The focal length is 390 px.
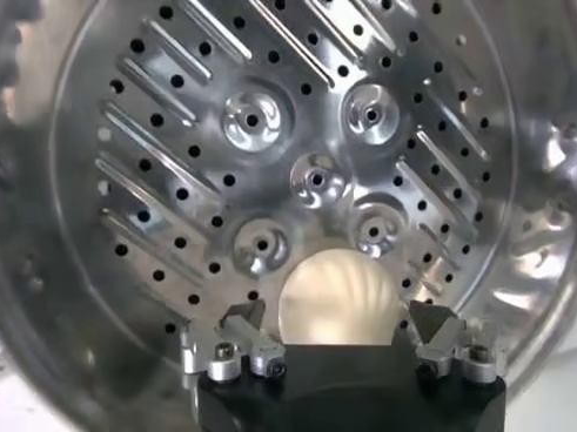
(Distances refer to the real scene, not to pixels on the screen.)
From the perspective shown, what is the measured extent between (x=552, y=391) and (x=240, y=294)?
39.4 cm

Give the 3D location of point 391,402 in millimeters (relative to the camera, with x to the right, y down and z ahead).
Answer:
(36, 65, 130)

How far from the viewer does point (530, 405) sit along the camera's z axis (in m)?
0.401

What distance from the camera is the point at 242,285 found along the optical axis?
0.879ft

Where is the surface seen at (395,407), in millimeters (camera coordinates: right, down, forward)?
(36, 65, 127)

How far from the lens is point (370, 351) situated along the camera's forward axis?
0.529 feet

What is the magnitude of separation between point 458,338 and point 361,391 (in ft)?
0.181

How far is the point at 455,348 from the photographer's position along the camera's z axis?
15.5cm

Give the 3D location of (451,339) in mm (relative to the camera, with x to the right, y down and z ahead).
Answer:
(71, 54, 161)

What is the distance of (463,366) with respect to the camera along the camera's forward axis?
0.477 ft

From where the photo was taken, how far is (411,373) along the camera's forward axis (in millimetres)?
146

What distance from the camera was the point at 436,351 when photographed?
0.152 meters

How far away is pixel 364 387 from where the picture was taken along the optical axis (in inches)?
5.44

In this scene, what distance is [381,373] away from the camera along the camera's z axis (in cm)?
14.7
